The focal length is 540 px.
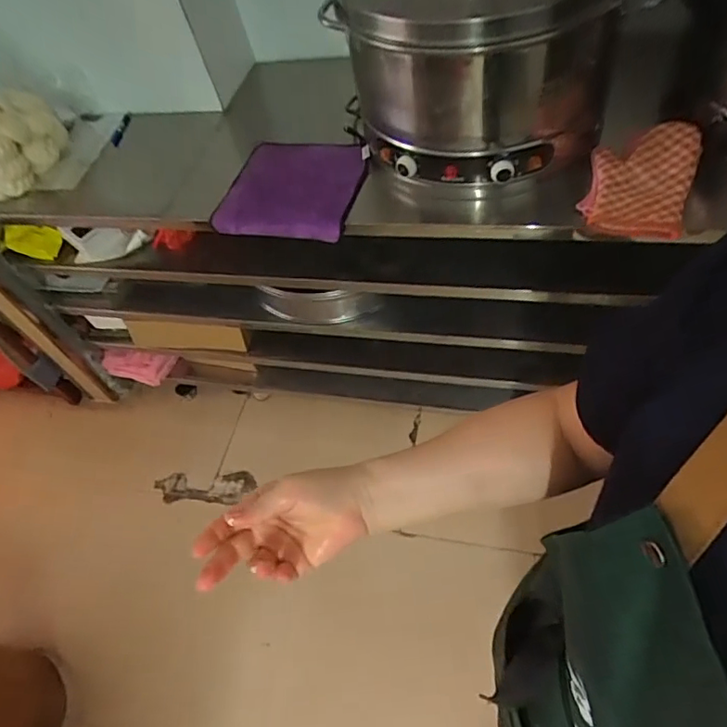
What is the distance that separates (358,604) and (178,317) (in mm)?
934

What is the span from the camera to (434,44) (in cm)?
79.2

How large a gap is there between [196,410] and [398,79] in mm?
1280

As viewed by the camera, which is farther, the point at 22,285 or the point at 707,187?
the point at 22,285

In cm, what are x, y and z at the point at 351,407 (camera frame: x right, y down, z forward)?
(-3.5, 13.4, 162.9)

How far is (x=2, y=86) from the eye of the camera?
124.4 cm

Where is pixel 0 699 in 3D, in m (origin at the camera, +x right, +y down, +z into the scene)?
(-0.792, 0.734, 1.173)

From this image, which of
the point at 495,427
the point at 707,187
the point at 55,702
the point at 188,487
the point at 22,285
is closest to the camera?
the point at 495,427

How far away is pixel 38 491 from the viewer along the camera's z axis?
1721 millimetres

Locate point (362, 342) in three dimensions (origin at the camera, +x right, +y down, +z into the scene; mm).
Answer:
(-4, -53, 1364)

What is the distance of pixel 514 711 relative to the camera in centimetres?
49.7

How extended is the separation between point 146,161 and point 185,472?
0.941 metres

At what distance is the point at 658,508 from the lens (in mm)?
262

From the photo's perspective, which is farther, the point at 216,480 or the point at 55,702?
the point at 216,480

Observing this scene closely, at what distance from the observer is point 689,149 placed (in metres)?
0.887

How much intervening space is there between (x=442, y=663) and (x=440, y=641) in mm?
52

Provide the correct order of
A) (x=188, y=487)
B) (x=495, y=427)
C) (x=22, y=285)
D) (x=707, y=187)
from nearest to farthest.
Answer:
(x=495, y=427)
(x=707, y=187)
(x=22, y=285)
(x=188, y=487)

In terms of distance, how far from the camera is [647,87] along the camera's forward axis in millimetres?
959

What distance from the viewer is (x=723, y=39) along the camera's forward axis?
95.7 cm

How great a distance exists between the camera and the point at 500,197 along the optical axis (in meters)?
0.995

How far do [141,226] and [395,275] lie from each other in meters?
0.608

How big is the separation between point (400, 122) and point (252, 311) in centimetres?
70.8

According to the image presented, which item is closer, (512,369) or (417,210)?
(417,210)
